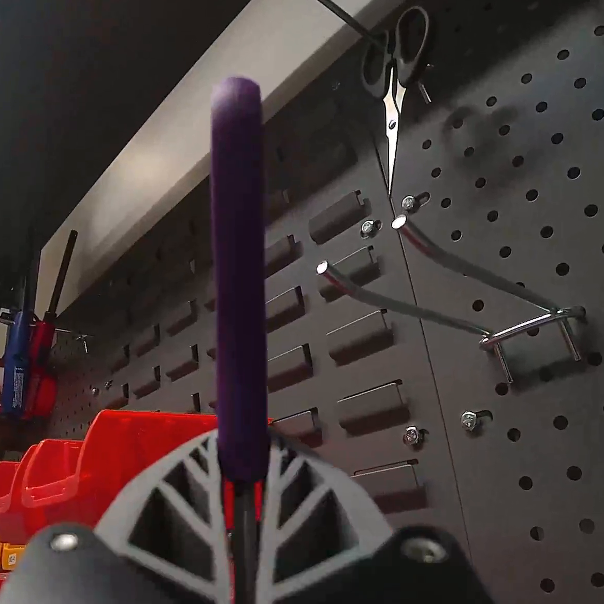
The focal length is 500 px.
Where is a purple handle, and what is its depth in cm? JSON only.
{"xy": [234, 107], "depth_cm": 9.5}
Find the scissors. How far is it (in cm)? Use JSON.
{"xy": [391, 68], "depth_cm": 31.0}
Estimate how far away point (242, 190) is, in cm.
9.8
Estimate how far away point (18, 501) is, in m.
0.36
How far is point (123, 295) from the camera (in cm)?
67.2
